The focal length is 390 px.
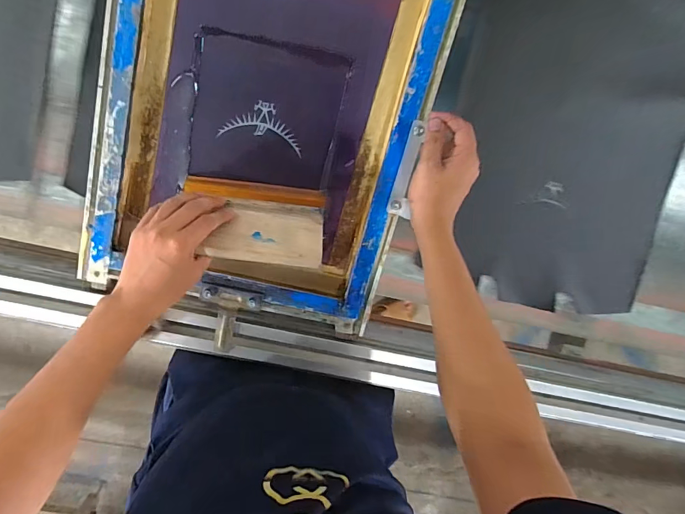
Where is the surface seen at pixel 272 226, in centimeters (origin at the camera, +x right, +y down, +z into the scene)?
(-8.6, -3.6, 47.1)

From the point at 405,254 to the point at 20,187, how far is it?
54.3cm

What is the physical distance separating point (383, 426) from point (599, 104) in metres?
0.62

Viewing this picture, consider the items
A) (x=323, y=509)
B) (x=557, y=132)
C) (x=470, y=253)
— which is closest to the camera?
(x=323, y=509)

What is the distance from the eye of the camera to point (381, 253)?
0.54 metres

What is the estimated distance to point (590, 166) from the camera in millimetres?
681

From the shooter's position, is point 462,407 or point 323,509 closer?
point 323,509

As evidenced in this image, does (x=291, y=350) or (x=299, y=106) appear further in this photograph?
(x=291, y=350)

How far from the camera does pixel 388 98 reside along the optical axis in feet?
1.68

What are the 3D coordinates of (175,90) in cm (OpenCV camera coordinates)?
(-21.0, -20.9, 47.7)

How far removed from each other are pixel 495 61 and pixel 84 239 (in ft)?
2.48

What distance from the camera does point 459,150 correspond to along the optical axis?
0.45m

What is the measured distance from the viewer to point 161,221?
1.319 ft

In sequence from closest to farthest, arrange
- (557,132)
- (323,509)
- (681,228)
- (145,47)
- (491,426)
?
(323,509)
(491,426)
(145,47)
(681,228)
(557,132)

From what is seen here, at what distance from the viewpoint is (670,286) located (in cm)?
65.1

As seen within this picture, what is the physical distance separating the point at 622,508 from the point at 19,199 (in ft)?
7.36

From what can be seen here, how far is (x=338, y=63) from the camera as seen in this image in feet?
1.61

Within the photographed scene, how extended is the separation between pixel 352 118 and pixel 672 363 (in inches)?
54.03

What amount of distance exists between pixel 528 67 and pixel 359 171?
1.415ft

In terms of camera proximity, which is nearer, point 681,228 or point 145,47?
point 145,47

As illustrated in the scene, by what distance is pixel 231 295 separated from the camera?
0.53 meters

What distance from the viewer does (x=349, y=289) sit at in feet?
1.82

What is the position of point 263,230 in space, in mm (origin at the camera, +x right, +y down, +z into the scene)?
(-95, -32, 464)
